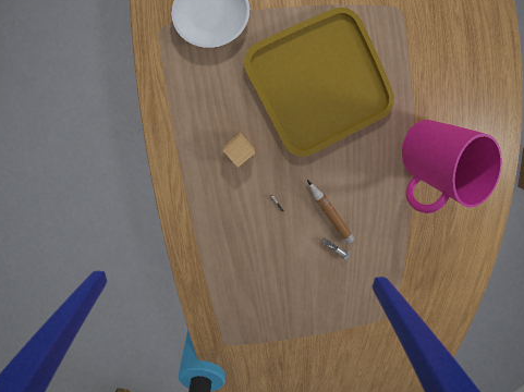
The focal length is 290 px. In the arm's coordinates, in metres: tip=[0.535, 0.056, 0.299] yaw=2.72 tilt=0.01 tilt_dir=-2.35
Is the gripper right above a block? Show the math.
Block: at (238, 149)
Where the gripper would land: (241, 147)
Error right in the picture ~ -0.002 m
Error up in the picture ~ -0.002 m
Picture right, in the arm's axes = (cos(yaw), sin(yaw)) = (cos(2.72), sin(2.72)) = (-0.912, 0.409)
Picture up, in the arm's axes = (-sin(yaw), cos(yaw)) = (-0.409, -0.912)
Move = error right * picture right + error up * picture up = -0.002 * (-0.912, 0.409) + (-0.002) * (-0.409, -0.912) = (0.003, 0.001) m
Goal = tip + move = (0.535, 0.056) + (0.003, 0.001) = (0.538, 0.057) m
Length of the move = sqrt(0.003**2 + 0.001**2) = 0.003 m
Lined up (within 0.02 m)? 0.003 < 0.02, so yes
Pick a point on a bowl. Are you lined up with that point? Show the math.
Bowl: at (210, 11)
Where the gripper would land: (241, 147)
Error right in the picture ~ -0.038 m
Error up in the picture ~ 0.156 m
Picture right, in the arm's axes = (cos(yaw), sin(yaw)) = (cos(2.72), sin(2.72)) = (-0.912, 0.409)
Picture up, in the arm's axes = (-sin(yaw), cos(yaw)) = (-0.409, -0.912)
Move = error right * picture right + error up * picture up = -0.038 * (-0.912, 0.409) + 0.156 * (-0.409, -0.912) = (-0.029, -0.158) m
Goal = tip + move = (0.535, 0.056) + (-0.029, -0.158) = (0.506, -0.102) m
Length of the move = sqrt((-0.029)**2 + (-0.158)**2) = 0.161 m
Lined up (within 0.02 m)? 0.161 >= 0.02, so no
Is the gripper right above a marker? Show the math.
Marker: at (331, 214)
Where the gripper would land: (241, 147)
Error right in the picture ~ 0.116 m
Error up in the picture ~ -0.084 m
Picture right, in the arm's axes = (cos(yaw), sin(yaw)) = (cos(2.72), sin(2.72)) = (-0.912, 0.409)
Picture up, in the arm's axes = (-sin(yaw), cos(yaw)) = (-0.409, -0.912)
Move = error right * picture right + error up * picture up = 0.116 * (-0.912, 0.409) + (-0.084) * (-0.409, -0.912) = (-0.071, 0.124) m
Goal = tip + move = (0.535, 0.056) + (-0.071, 0.124) = (0.464, 0.180) m
Length of the move = sqrt((-0.071)**2 + 0.124**2) = 0.143 m
Lined up (within 0.02 m)? 0.143 >= 0.02, so no
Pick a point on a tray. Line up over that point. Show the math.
Tray: at (320, 80)
Where the gripper would land: (241, 147)
Error right in the picture ~ 0.089 m
Error up in the picture ~ 0.077 m
Picture right, in the arm's axes = (cos(yaw), sin(yaw)) = (cos(2.72), sin(2.72)) = (-0.912, 0.409)
Picture up, in the arm's axes = (-sin(yaw), cos(yaw)) = (-0.409, -0.912)
Move = error right * picture right + error up * picture up = 0.089 * (-0.912, 0.409) + 0.077 * (-0.409, -0.912) = (-0.113, -0.034) m
Goal = tip + move = (0.535, 0.056) + (-0.113, -0.034) = (0.422, 0.022) m
Length of the move = sqrt((-0.113)**2 + (-0.034)**2) = 0.118 m
Already lined up (within 0.02 m)? 0.118 >= 0.02, so no
